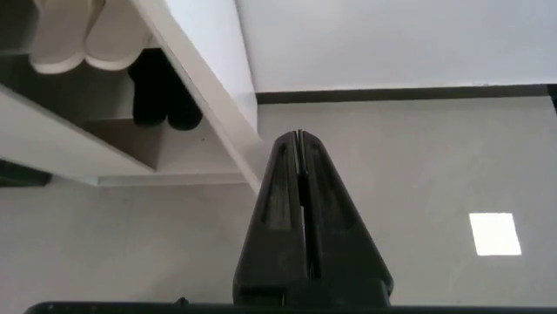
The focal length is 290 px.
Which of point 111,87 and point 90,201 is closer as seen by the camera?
point 111,87

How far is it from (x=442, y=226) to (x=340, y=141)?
17.28 inches

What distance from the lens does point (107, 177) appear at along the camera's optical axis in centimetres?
98.6

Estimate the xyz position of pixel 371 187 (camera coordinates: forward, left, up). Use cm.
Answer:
(96.9, -32.1, -10.8)

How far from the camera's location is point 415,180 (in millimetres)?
970

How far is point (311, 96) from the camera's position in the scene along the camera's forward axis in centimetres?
102.8

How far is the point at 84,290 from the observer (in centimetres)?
91.9

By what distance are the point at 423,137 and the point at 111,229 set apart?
3.710ft

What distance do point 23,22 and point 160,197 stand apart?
0.648 meters

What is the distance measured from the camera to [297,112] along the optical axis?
1.045m

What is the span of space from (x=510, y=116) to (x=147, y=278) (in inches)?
54.03

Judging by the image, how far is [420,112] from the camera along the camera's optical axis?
1021 millimetres

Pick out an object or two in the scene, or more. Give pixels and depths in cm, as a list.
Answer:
- white slippers [75,35]: 39.6 cm
- black slippers [161,96]: 63.1 cm

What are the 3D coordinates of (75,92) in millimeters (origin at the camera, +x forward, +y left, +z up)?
(665, 479, 150)

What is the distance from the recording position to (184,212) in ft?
3.138

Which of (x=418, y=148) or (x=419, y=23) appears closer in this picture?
(x=419, y=23)

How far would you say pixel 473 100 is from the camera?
40.10 inches

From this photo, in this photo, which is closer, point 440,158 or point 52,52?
point 52,52
